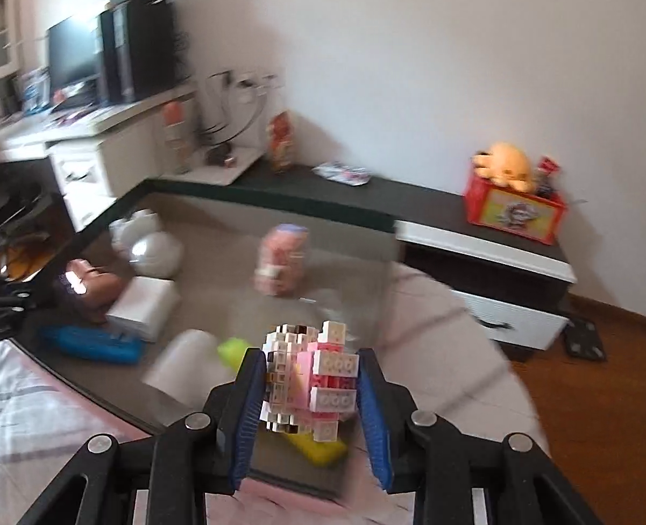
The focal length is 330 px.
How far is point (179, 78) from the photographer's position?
1.095 meters

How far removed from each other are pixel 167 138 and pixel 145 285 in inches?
39.42

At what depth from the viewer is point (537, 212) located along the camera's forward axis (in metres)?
0.922

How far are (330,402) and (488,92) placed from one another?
3.892ft

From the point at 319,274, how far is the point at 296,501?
7.97 inches

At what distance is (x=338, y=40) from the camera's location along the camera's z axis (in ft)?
3.133

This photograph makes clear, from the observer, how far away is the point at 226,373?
183 mm

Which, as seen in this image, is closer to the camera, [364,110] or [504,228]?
[504,228]

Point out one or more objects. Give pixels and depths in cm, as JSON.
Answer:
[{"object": "low dark cabinet", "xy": [475, 225], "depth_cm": 101.3}, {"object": "red toy box", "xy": [516, 209], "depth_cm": 94.3}]

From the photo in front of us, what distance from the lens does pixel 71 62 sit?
0.978m

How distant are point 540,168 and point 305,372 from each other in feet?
4.164

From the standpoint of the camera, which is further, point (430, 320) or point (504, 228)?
point (504, 228)

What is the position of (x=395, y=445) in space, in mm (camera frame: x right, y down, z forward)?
(18, 43, 69)

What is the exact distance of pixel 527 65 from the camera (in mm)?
822

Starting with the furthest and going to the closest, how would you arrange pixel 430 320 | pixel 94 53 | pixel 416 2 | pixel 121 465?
pixel 94 53
pixel 416 2
pixel 430 320
pixel 121 465

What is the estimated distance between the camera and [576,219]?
1078mm

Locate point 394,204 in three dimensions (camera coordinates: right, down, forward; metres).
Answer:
(0.238, -0.194, 1.075)

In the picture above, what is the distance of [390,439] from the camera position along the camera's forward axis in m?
0.070
